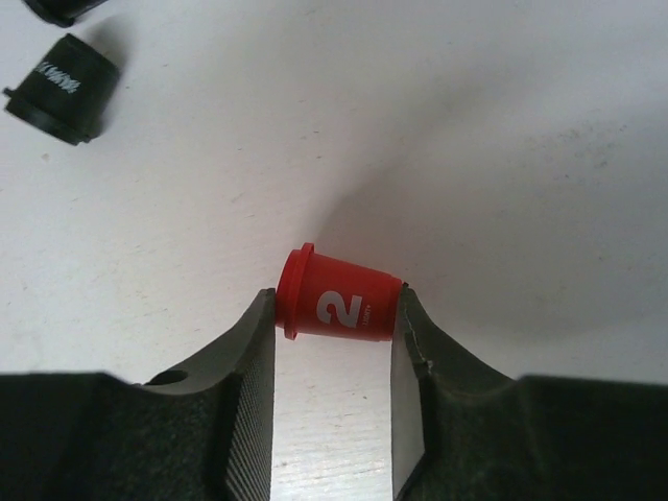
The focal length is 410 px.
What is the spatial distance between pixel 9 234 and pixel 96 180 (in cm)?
6.3

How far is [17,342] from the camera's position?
0.716 feet

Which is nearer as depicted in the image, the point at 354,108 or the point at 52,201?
the point at 354,108

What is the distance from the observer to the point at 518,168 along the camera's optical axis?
0.16 m

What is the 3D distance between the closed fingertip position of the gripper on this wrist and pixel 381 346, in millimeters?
38

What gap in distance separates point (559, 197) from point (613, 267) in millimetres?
32

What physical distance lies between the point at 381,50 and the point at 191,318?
14.5 cm

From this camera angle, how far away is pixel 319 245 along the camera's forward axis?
176 mm

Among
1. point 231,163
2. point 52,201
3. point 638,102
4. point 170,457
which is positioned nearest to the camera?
point 170,457

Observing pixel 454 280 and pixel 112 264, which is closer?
pixel 454 280

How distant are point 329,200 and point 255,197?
34 millimetres

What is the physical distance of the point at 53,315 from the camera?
21.2cm

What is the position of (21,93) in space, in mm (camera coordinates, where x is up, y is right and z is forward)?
(69, -135, 174)

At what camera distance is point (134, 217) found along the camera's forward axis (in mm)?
198

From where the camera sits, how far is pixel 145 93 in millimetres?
195

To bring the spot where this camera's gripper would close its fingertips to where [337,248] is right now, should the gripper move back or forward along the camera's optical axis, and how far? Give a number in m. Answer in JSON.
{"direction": "forward", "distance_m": 0.025}

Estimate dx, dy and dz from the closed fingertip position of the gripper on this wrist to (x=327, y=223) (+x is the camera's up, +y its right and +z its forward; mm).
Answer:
(30, 1, 26)

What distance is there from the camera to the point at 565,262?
153mm

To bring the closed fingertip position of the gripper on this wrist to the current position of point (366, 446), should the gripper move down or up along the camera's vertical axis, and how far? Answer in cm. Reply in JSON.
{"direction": "down", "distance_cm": 6.4}

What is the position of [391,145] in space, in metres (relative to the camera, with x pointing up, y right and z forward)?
(0.044, 0.022, 0.168)

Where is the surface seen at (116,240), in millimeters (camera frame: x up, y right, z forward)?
(6, -109, 201)

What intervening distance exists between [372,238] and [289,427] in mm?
91

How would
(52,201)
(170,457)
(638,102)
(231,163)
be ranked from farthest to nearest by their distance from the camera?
(52,201) → (231,163) → (638,102) → (170,457)

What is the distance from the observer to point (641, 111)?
14.6 cm

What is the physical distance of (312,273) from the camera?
14.4cm
